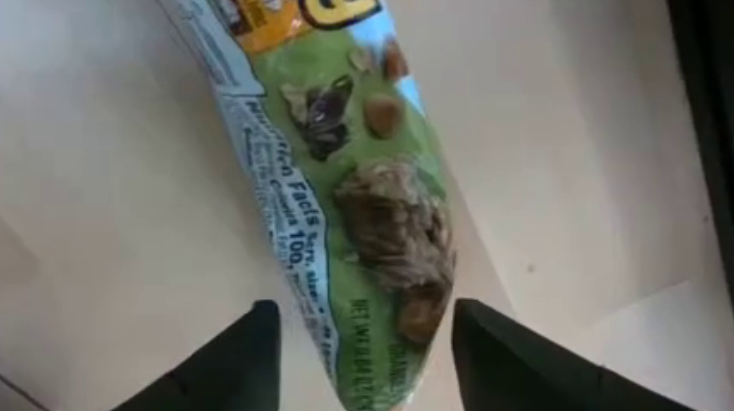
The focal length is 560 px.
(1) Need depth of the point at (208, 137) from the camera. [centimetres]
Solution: The camera is 11.0cm from the point at (208, 137).
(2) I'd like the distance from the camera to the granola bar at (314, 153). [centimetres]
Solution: Roughly 8.9cm from the viewpoint.
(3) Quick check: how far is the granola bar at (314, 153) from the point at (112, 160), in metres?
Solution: I'd say 0.046m.
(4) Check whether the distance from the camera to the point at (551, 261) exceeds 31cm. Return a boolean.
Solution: false
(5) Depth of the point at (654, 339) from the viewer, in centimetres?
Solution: The point at (654, 339) sits about 14.9cm away.
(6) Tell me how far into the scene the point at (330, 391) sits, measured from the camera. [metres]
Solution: 0.138m or so.
